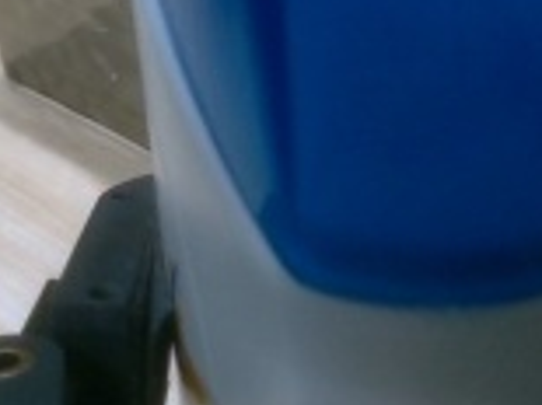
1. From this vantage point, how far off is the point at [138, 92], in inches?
11.4 in
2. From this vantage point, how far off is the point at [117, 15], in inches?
10.5 in
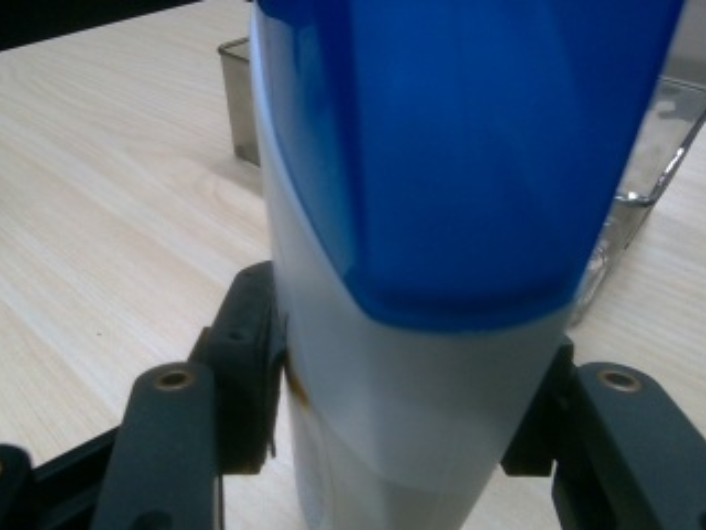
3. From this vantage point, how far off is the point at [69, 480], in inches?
2.4 in
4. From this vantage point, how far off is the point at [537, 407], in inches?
3.2 in
